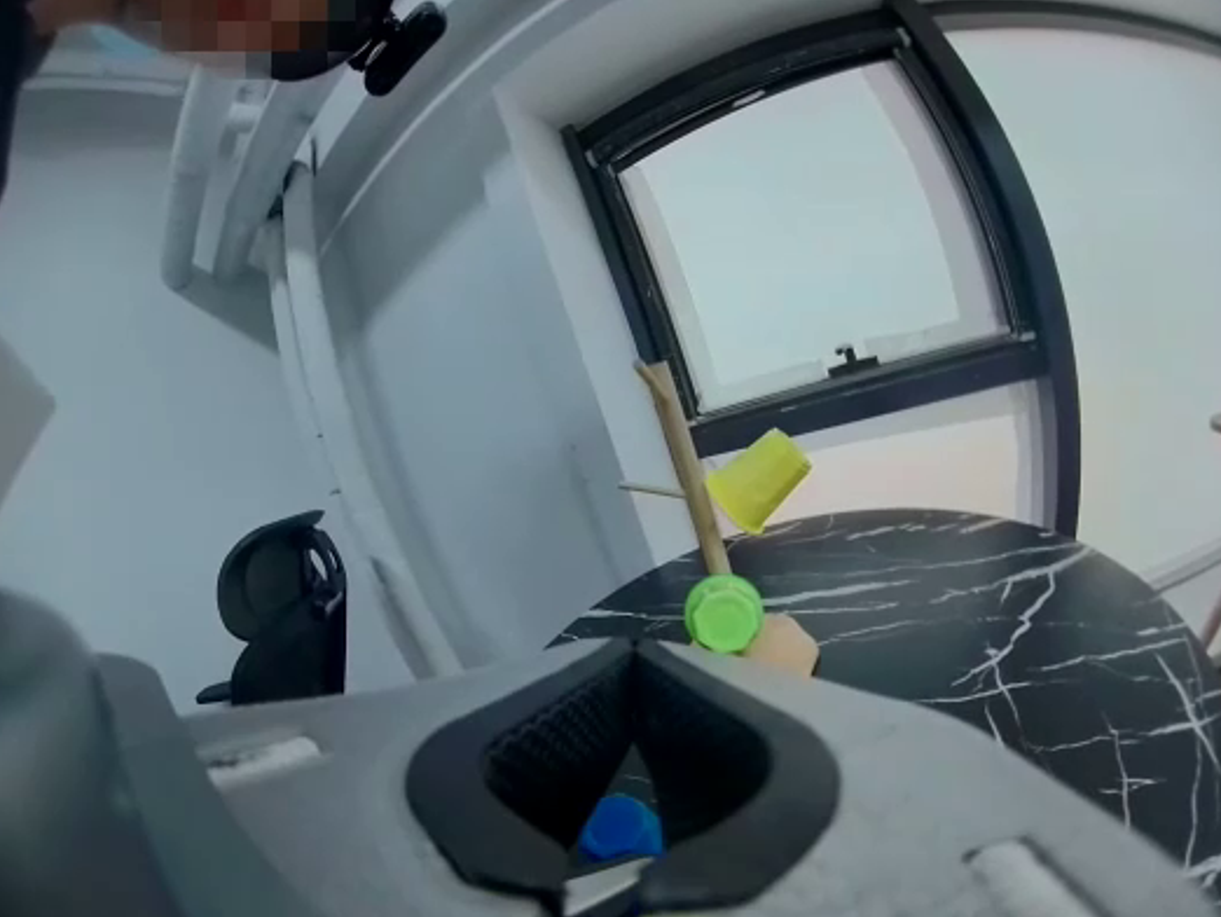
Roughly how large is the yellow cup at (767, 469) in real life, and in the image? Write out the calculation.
Actual span ≈ 8.5 cm
Opposite edges: (725, 512), (795, 443)
Span in the image = √((795 − 725)² + (512 − 443)²) = 98 px
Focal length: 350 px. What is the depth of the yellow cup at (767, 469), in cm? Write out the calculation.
Distance = focal length × actual span / span in the image = 350 × 8.5 / 98 = 30.4 cm
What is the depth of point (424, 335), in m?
0.79
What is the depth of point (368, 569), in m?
0.77
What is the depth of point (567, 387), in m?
0.64
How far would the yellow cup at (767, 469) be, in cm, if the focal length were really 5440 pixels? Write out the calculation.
Distance = focal length × actual span / span in the image = 5440 × 8.5 / 98 = 471.8 cm
